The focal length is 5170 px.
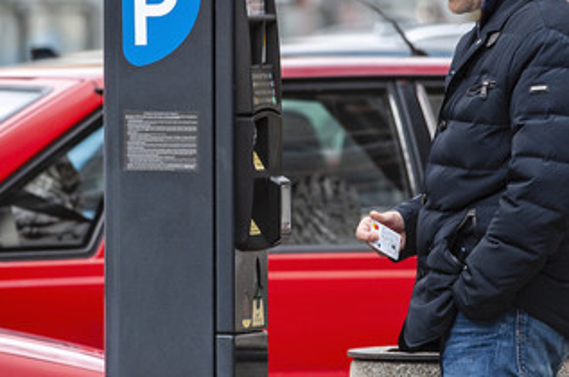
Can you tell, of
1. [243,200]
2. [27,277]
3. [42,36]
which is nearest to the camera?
[243,200]

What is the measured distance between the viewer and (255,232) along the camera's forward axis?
10.4 meters

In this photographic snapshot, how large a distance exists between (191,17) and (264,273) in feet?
2.12

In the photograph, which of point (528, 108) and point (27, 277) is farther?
point (27, 277)

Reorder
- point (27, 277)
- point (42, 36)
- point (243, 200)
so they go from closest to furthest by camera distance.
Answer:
1. point (243, 200)
2. point (27, 277)
3. point (42, 36)

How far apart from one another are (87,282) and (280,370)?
0.58 metres

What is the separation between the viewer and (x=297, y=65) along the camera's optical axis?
47.7 ft

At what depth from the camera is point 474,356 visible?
35.2ft

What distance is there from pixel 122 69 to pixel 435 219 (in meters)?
0.82

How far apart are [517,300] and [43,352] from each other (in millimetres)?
1706

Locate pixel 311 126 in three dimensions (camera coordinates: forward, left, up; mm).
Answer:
(14374, -75, 172)

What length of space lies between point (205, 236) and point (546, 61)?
0.80 m

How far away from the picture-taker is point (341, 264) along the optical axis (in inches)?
548

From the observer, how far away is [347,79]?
47.4 ft

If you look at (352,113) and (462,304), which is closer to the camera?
(462,304)

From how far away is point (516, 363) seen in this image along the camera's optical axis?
10683mm

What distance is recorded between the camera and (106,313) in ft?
34.3

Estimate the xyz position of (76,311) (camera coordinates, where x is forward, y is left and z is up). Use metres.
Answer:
(13.58, 0.55, -0.32)

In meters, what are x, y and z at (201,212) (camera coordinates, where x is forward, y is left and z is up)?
(10.34, 0.17, -0.05)

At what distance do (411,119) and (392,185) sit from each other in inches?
8.2

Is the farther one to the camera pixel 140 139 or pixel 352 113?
pixel 352 113

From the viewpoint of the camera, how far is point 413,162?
46.8ft

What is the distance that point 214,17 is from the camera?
10.3 meters
